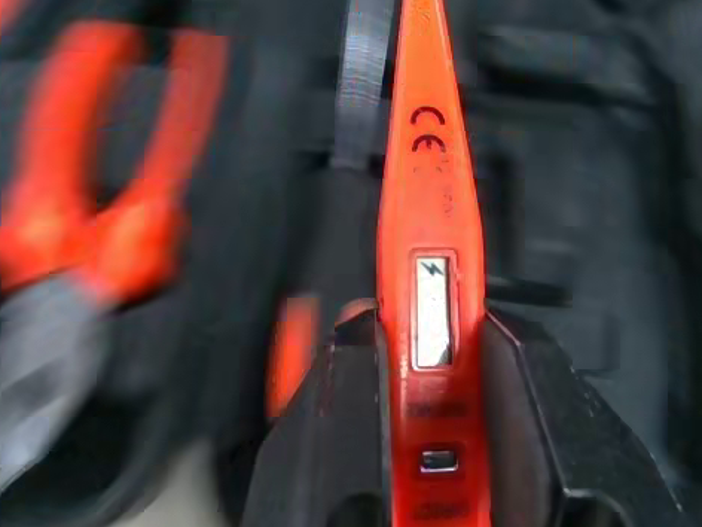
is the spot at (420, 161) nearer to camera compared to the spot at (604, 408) Nope
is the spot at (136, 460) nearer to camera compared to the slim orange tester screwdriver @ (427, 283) Nope
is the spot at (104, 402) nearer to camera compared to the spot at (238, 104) Yep
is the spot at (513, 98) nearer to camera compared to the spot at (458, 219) Nope
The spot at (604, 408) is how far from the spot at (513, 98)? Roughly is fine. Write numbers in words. Six inches
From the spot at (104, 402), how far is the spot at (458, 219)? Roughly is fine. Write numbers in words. Four inches
